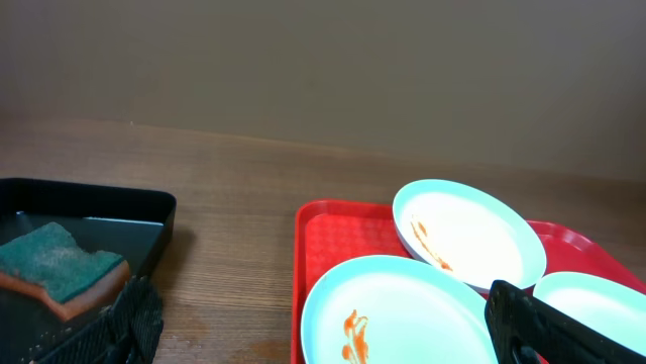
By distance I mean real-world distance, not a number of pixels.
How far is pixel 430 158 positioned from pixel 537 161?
232 millimetres

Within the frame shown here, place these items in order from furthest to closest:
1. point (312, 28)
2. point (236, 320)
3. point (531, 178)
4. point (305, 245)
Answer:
point (531, 178)
point (312, 28)
point (305, 245)
point (236, 320)

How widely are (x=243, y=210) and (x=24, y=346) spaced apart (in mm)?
225

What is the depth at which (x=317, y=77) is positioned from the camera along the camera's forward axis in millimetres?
556

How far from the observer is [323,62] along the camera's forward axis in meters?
0.544

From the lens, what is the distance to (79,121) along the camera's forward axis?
1.787ft

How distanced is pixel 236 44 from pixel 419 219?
0.388 meters

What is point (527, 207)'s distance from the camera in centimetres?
53.3

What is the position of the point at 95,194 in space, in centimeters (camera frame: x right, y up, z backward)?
(-23.7, -1.2, -33.7)

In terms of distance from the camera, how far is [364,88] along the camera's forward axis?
0.572 metres

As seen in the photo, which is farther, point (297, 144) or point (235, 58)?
point (297, 144)

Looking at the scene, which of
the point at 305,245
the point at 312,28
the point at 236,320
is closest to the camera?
the point at 236,320

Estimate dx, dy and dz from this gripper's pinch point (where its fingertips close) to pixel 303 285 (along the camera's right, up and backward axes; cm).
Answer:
(-1.8, -6.4, -21.6)

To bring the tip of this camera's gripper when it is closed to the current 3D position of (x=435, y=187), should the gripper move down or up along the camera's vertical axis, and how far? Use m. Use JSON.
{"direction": "up", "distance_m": 0.028}

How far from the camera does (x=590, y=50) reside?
0.557 metres

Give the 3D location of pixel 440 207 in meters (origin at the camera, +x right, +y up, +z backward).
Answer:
(0.161, -0.034, -0.449)

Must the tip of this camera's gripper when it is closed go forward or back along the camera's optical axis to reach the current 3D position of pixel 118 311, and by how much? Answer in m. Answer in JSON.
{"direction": "back", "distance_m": 0.019}

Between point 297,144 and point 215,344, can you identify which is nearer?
point 215,344

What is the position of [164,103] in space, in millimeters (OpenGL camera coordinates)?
(-276, 137, -563)

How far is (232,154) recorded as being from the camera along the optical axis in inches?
20.90

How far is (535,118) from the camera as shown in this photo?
62.1 cm

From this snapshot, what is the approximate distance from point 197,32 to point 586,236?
67.2 centimetres

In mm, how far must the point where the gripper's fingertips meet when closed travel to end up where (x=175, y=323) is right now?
221

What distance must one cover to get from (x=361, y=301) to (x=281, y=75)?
0.396m

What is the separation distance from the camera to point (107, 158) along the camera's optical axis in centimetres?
46.1

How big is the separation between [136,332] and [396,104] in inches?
22.30
